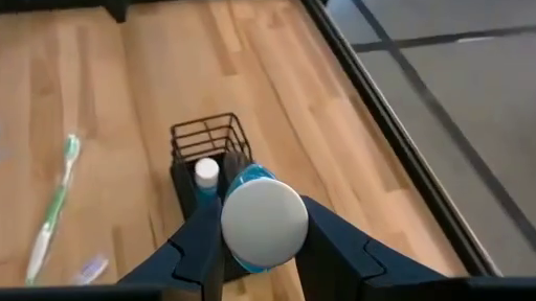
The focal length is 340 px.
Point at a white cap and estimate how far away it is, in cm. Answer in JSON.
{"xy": [265, 213], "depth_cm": 8.7}
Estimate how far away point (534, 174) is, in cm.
159.4
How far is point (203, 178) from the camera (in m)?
0.33
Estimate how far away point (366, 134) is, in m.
0.51
